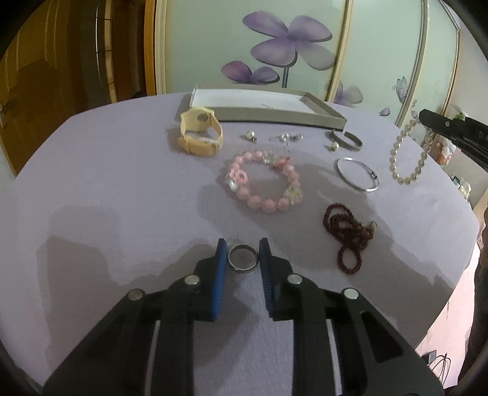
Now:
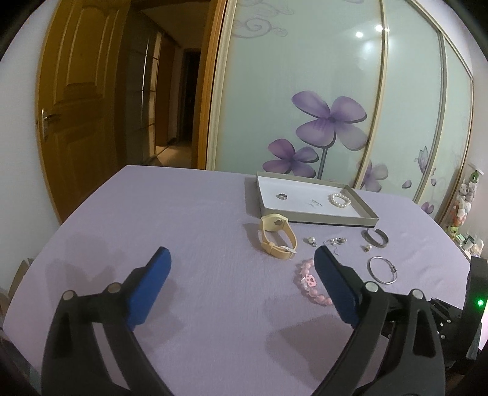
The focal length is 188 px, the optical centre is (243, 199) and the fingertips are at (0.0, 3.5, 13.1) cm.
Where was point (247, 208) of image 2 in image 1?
[177, 116]
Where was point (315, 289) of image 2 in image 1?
[246, 188]
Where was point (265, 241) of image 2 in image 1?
[181, 136]
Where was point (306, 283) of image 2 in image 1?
[232, 180]
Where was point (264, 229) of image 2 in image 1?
[186, 127]
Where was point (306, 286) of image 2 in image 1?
[233, 184]
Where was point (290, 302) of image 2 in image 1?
[209, 207]
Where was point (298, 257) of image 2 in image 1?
[228, 154]
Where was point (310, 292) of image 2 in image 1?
[238, 192]
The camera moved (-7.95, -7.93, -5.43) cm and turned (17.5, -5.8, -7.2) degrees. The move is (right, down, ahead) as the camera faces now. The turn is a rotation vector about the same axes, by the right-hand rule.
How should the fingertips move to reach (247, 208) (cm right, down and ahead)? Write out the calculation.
Match in image 1: (177, 116)
Lens distortion: too large to triangulate
Depth by eye ≈ 38.8 cm
Right of the camera = (x - centre x) × depth / focal length = (247 - 243) × 38.8 / 188 = 0.8 cm
Down from the camera = (y - centre y) × depth / focal length = (208 - 199) × 38.8 / 188 = 1.9 cm
Offset = (right, down, depth) - fingertips = (0.8, 1.9, 38.8) - (0.0, 3.5, 13.1) = (0.8, -1.6, 25.7) cm
If I closed now, would that point be between the fingertips? no
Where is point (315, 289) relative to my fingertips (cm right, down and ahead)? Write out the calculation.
Match in image 1: (246, 188)
Lens distortion: too large to triangulate
Depth by eye ≈ 21.7 cm
Right of the camera ≈ 9.7 cm
Down from the camera ≈ 12.2 cm
Offset = (right, down, depth) - fingertips = (9.7, 12.2, 21.7) - (0.0, 3.5, 13.1) = (9.7, 8.7, 8.6) cm
If I closed now, would that point be between the fingertips? no
